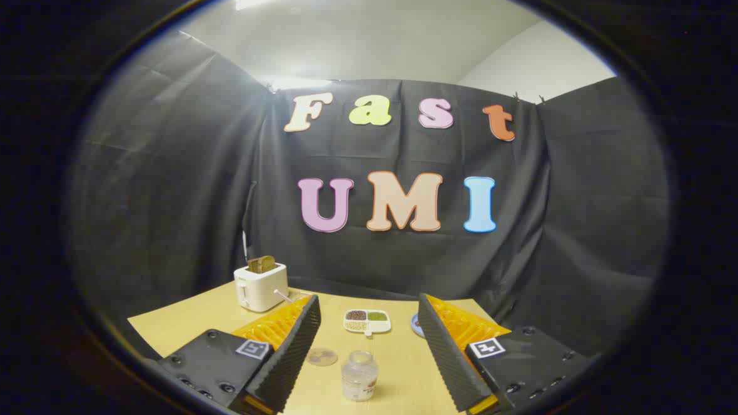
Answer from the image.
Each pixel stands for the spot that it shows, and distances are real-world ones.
distance between the spot at (316, 249) and the spot at (316, 349): 65.7 centimeters
farther item, the spot at (280, 254) vs the spot at (406, 233): the spot at (280, 254)
foreground pick, the spot at (316, 249) vs the spot at (426, 268): the spot at (426, 268)
nearer to lens (the spot at (406, 135) / the spot at (316, 349)): the spot at (316, 349)
distance the spot at (406, 233) to the spot at (364, 144): 56.3 centimeters
the spot at (364, 144) distance to camera: 103.8 centimeters
